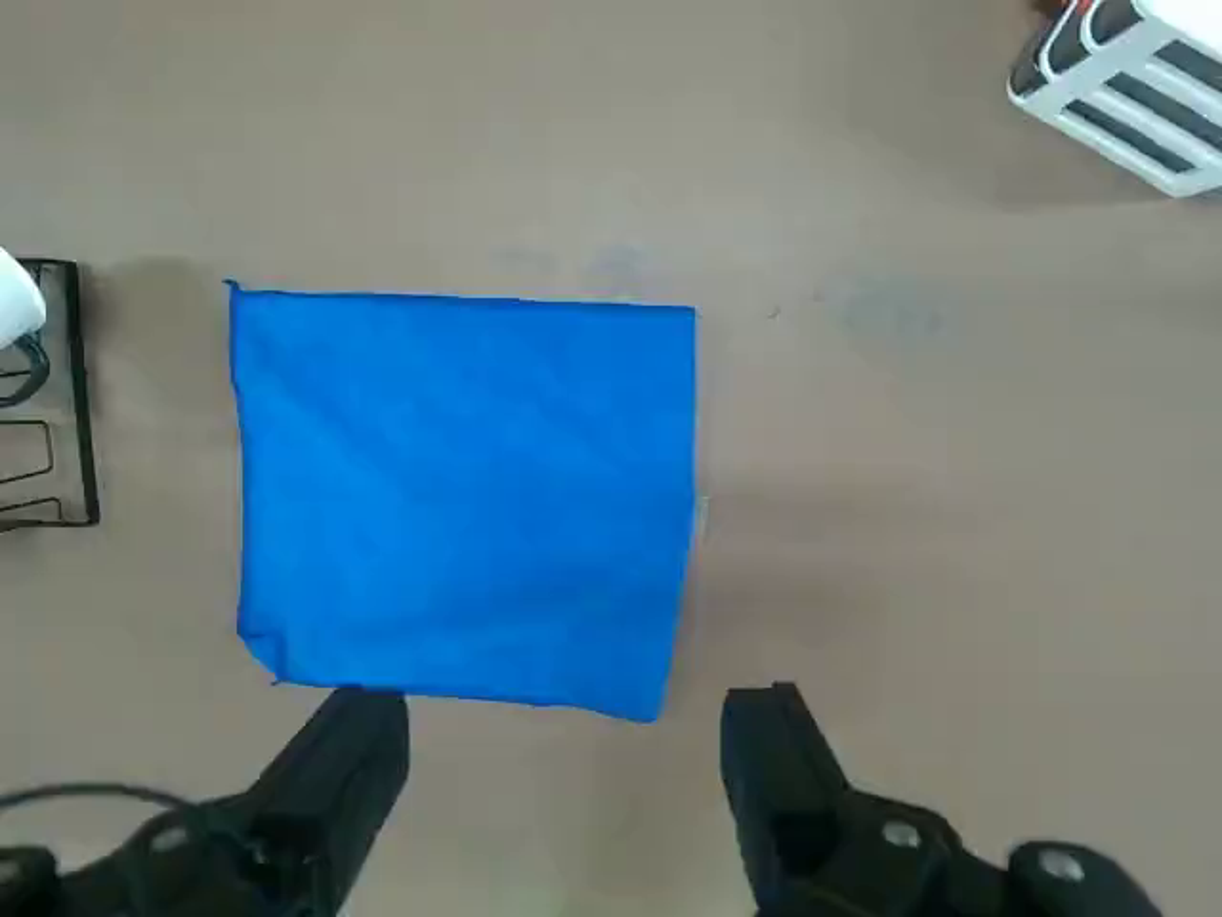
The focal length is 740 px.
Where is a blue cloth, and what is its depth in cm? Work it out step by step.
Pixel: (468, 488)
Edges: (244, 493), (692, 515)
Span in pixels = √((692 - 244)² + (515 - 493)²) = 449 px
Real span ≈ 38.4 cm
Distance from the camera = focal length × real span / span in pixels = 740 × 38.4 / 449 = 63.3 cm
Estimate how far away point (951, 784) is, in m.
0.641
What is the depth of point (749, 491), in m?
0.609
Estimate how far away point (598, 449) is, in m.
0.605
